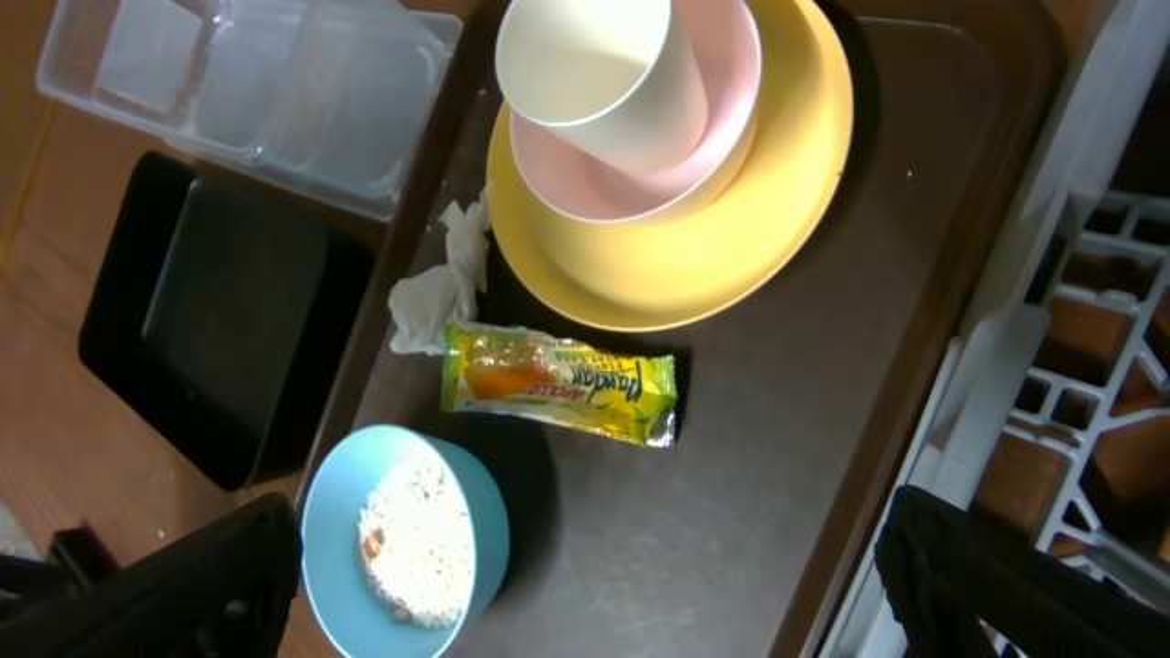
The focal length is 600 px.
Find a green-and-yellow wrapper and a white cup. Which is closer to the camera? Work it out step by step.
Green-and-yellow wrapper: at (534, 375), depth ≈ 31.0 cm
White cup: at (595, 57), depth ≈ 23.0 cm
Comparison: 23.0 < 31.0
Answer: white cup
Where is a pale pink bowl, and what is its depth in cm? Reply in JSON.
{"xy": [582, 189], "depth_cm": 28.9}
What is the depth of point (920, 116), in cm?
24.5
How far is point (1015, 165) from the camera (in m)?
0.223
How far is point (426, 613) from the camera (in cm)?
32.2
